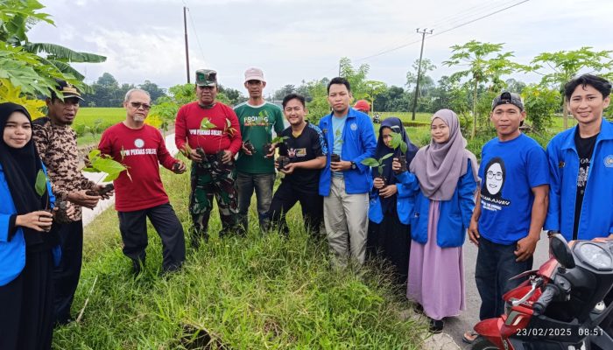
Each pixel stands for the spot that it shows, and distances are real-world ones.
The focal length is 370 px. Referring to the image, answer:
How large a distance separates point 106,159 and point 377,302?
7.72 ft

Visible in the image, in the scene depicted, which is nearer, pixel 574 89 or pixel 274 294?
pixel 574 89

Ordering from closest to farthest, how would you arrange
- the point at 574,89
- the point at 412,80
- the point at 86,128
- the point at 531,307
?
the point at 531,307
the point at 574,89
the point at 86,128
the point at 412,80

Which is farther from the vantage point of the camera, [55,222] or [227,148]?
[227,148]

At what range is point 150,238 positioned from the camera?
4535 mm

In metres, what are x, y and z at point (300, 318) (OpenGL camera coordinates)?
(-0.04, -1.02, -2.67)

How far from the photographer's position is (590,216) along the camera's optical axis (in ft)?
7.82

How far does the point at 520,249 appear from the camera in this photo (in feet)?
8.50

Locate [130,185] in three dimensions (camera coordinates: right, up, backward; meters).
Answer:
(-1.56, -0.10, -3.33)

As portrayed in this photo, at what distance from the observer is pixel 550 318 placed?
1.82 metres

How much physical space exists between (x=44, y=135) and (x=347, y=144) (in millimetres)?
2507

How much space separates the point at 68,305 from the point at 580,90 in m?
4.09

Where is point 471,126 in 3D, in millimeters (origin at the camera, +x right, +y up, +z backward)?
(5775, 1700, -13102)

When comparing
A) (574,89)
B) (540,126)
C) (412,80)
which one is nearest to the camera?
(574,89)

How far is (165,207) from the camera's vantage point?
3.50 m

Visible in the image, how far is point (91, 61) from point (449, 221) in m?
4.48

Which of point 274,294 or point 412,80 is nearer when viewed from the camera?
point 274,294

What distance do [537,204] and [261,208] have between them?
8.60 feet

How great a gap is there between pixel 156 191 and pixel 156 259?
33.0 inches

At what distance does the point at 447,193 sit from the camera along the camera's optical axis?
9.83 ft

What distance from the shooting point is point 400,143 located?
3.29 metres

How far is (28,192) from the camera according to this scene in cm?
229

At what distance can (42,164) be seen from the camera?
2521 mm
